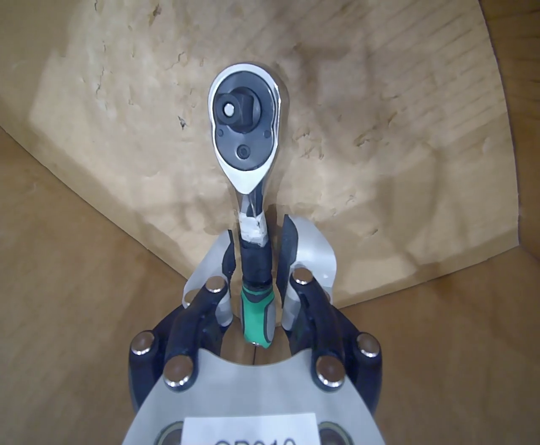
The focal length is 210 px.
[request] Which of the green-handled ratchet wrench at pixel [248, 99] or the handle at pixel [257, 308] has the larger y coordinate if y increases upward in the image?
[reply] The green-handled ratchet wrench
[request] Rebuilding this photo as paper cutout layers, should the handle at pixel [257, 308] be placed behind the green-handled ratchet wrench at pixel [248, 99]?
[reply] Yes
